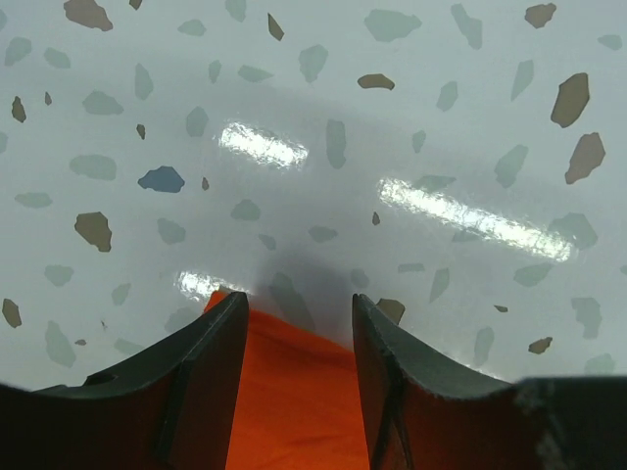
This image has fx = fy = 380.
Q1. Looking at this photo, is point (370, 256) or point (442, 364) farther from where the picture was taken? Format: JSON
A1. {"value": "point (370, 256)"}

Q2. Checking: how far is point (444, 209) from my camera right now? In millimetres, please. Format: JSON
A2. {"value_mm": 154}

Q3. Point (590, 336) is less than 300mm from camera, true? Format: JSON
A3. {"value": true}

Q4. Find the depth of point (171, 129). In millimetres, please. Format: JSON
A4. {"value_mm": 158}

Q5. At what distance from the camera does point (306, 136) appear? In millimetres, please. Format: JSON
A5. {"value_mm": 155}

